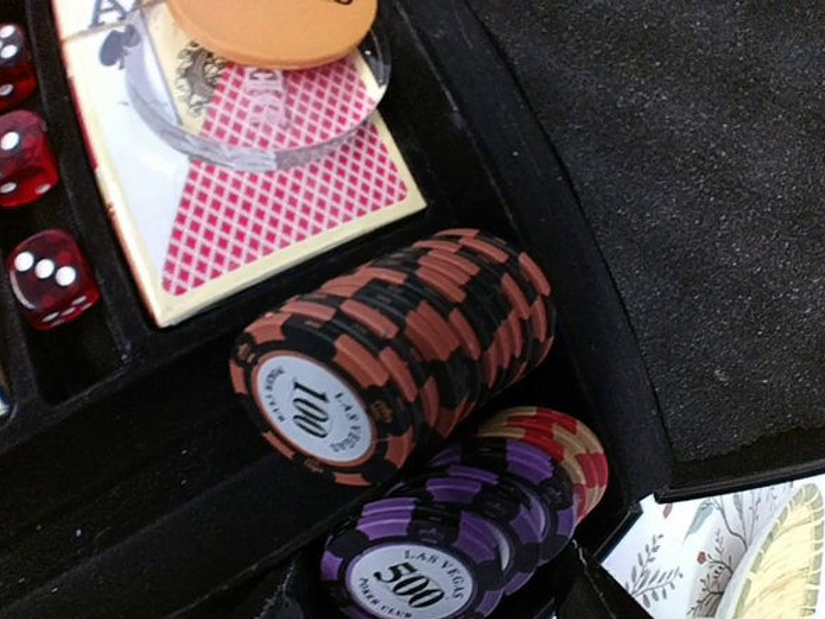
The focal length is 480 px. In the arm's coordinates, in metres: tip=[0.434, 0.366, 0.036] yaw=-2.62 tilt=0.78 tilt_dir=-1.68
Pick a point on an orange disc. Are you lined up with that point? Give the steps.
Orange disc: at (257, 34)
Where the gripper would land if lowered straight down: (434, 574)
Offset right in the image ≈ -0.045 m
Offset up in the image ≈ 0.109 m
Image right, in the arm's axes = (cos(yaw), sin(yaw)) = (cos(-2.62), sin(-2.62)) = (-0.867, -0.498)
Image up, in the arm's axes = (-sin(yaw), cos(yaw)) = (0.498, -0.867)
Move = offset right × image right + offset up × image up = -0.045 × (-0.867, -0.498) + 0.109 × (0.498, -0.867) = (0.093, -0.072) m
Goal = tip + move = (0.434, 0.366) + (0.093, -0.072) = (0.527, 0.294) m
Distance to move = √(0.093² + (-0.072)²) = 0.118 m
Lined up (within 0.02 m)? 0.118 ≥ 0.02, so no
